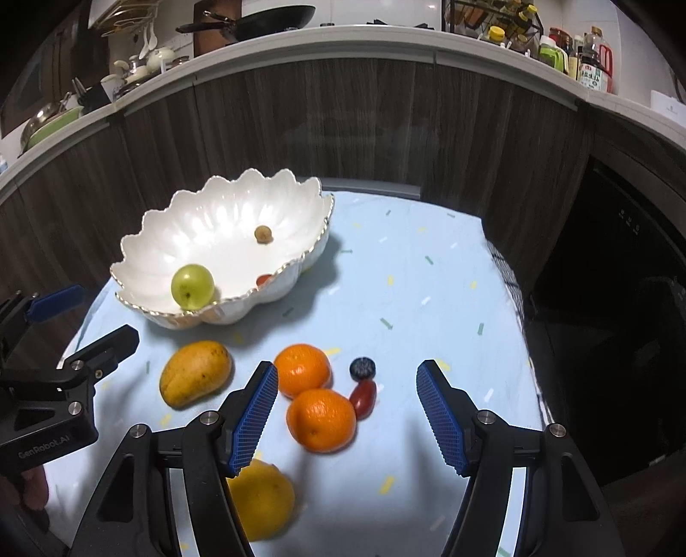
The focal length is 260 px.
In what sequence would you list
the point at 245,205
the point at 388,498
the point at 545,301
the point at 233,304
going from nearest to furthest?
the point at 388,498 → the point at 233,304 → the point at 245,205 → the point at 545,301

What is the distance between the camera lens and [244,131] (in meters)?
0.541

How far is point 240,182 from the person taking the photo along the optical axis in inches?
14.33

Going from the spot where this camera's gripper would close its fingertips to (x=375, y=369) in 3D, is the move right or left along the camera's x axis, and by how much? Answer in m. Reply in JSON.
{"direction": "right", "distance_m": 0.023}

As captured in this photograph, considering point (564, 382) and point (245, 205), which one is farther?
point (564, 382)

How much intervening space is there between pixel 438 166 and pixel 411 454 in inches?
22.76

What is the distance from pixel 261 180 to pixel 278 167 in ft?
0.964

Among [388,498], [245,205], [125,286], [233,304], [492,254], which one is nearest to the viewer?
[388,498]

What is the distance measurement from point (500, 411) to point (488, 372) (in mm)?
38

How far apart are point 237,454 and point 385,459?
13.6 centimetres

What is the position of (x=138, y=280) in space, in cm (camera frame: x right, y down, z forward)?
(-25.4, -1.8, 24.8)

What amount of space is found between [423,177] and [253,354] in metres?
0.542

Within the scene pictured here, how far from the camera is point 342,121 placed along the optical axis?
499 millimetres

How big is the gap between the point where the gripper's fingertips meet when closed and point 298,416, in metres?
0.061

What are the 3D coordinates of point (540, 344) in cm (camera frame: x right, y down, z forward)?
(53.9, 13.5, 58.4)

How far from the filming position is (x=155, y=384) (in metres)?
0.198

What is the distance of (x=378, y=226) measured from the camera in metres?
0.366

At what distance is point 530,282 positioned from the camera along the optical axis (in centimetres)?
66.6

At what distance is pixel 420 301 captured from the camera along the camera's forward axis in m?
0.267

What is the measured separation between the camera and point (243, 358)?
22.6cm

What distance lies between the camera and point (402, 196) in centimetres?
60.0

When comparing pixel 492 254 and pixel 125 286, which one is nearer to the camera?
pixel 125 286

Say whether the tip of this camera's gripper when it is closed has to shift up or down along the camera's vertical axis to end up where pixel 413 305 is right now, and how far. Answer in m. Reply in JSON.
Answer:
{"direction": "up", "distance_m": 0.027}

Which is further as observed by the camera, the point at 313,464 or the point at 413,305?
the point at 413,305

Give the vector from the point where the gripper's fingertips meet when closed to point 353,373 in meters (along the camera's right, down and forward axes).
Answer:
(0.004, 0.027, 0.079)

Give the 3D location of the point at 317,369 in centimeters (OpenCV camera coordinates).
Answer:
(-2.1, 5.4, 18.7)

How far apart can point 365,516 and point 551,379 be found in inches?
24.88
